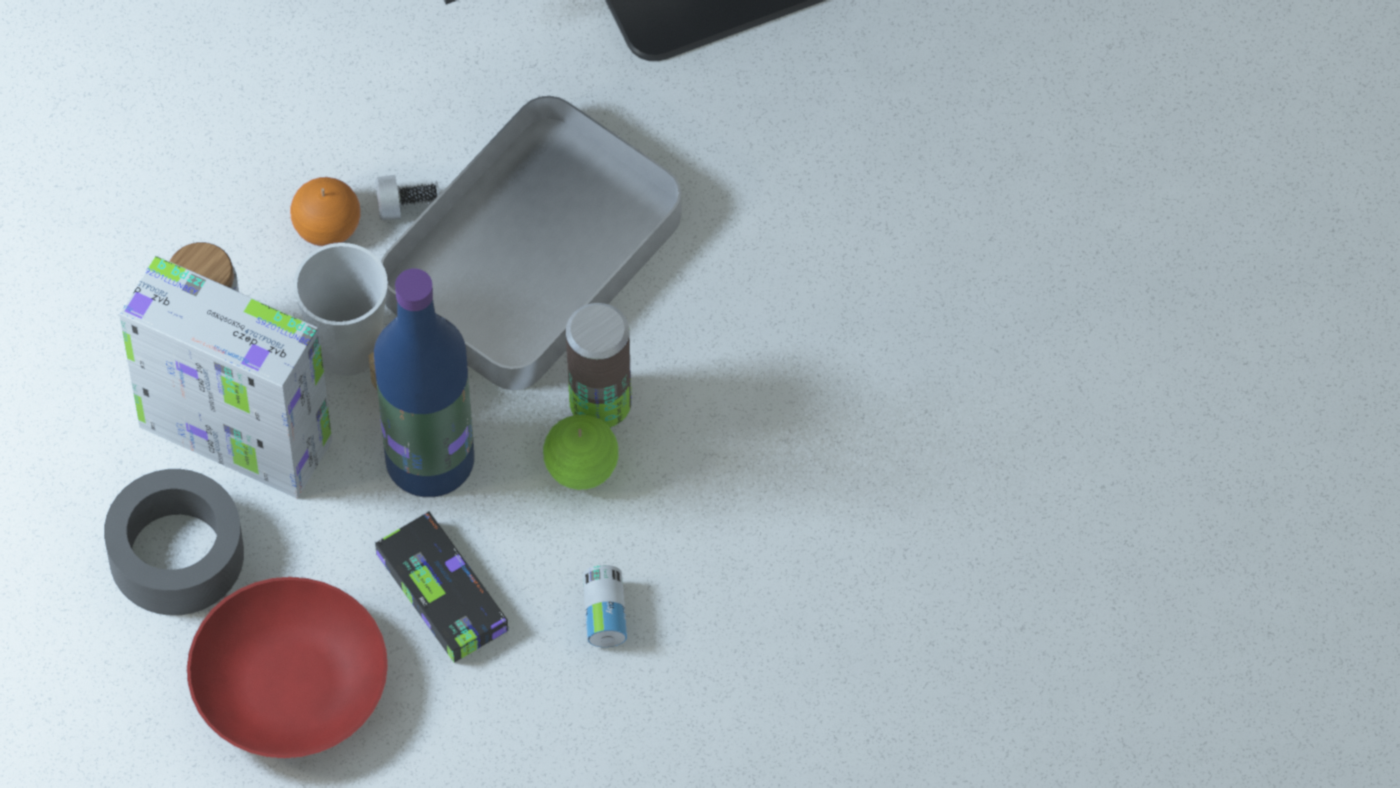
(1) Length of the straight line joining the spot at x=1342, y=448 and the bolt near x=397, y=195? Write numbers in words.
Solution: Eighty-four centimetres
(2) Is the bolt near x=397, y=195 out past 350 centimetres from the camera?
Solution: Yes
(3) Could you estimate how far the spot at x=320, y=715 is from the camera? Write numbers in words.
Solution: Five hundred twenty-two centimetres
